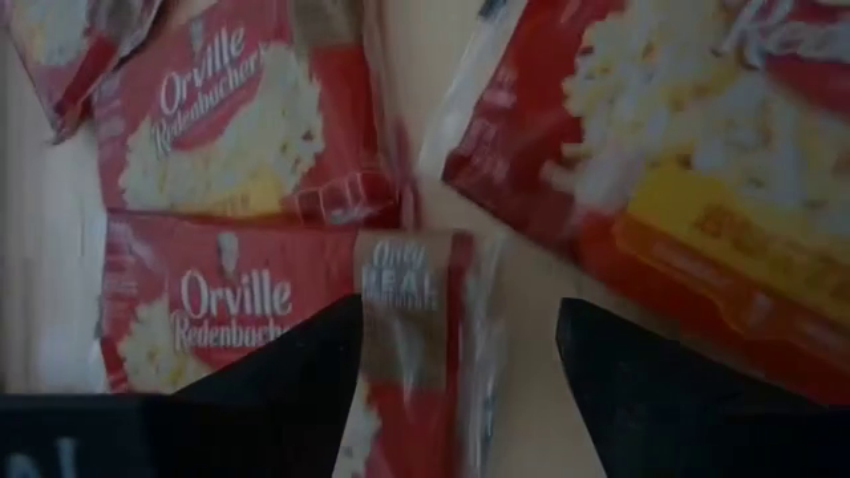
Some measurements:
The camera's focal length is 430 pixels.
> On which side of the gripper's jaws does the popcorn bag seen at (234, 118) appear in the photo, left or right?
Left.
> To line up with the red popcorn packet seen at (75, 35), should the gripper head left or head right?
Left.
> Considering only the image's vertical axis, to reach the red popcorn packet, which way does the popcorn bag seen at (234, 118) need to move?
Up.
